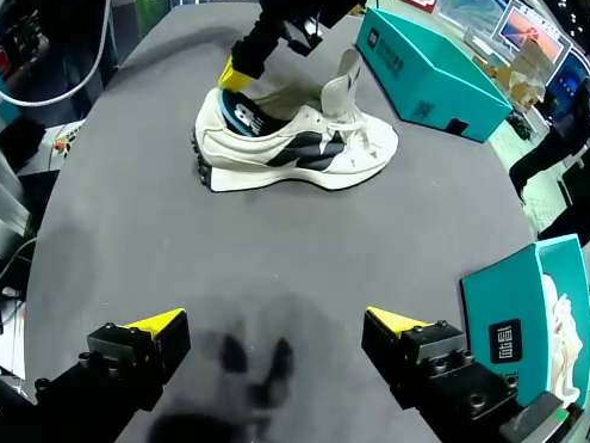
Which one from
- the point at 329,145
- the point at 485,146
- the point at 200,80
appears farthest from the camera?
the point at 485,146

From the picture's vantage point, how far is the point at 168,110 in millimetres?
363

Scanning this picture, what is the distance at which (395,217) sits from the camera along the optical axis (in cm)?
34.3

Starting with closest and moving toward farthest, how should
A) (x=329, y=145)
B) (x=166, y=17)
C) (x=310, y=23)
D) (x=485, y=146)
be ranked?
(x=310, y=23) < (x=329, y=145) < (x=485, y=146) < (x=166, y=17)

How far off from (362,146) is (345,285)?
0.175 meters

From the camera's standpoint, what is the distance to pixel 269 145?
257mm

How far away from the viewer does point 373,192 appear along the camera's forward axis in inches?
13.97

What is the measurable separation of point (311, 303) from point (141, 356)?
8.84 inches

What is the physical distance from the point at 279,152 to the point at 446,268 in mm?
286

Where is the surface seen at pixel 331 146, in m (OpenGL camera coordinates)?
(0.045, 0.090, -0.294)

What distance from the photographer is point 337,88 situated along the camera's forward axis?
221 mm

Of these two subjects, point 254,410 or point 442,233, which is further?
point 442,233

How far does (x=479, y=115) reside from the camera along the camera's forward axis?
0.420 meters

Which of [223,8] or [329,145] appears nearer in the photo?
[329,145]

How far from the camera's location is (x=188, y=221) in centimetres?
28.5

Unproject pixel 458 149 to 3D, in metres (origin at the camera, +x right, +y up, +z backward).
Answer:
(0.366, 0.157, -0.462)

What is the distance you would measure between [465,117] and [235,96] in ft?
1.604

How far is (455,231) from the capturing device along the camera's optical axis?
35.6 cm

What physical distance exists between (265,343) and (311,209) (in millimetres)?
172

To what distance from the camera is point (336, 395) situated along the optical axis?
0.741ft

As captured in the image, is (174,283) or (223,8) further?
(223,8)

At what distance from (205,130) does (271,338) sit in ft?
0.754

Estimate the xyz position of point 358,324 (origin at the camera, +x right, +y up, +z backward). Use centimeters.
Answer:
(7.4, -11.7, -26.7)
